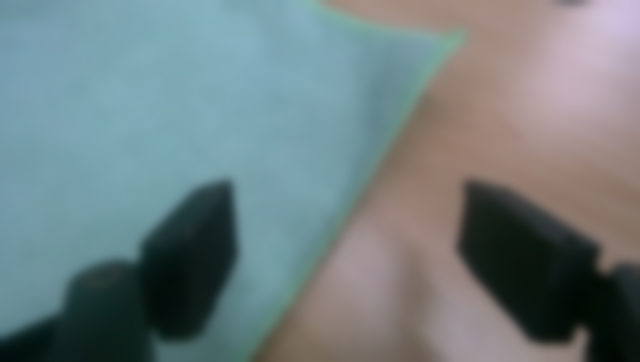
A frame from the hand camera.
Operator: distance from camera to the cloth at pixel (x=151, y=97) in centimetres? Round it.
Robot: The camera is 16 cm from the cloth at pixel (x=151, y=97).
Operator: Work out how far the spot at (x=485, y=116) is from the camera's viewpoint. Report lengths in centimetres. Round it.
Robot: I'd say 16 cm.
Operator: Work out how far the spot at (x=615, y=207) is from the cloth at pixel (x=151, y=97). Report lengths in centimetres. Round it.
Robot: They're about 22 cm apart.
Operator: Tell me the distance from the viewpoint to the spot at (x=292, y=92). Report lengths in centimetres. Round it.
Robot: That's 17 cm.
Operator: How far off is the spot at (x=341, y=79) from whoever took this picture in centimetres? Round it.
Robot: Depth: 17 cm.
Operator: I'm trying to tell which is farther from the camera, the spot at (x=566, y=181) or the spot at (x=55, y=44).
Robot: Probably the spot at (x=55, y=44).
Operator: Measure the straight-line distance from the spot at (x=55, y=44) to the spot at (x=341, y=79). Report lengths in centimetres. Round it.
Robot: Somewhere around 16 cm.
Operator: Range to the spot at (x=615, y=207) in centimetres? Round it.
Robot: Depth: 14 cm.
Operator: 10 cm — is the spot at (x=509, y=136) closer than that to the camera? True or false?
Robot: False
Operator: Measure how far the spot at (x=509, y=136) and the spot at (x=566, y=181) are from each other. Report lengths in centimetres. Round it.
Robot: Close to 3 cm.
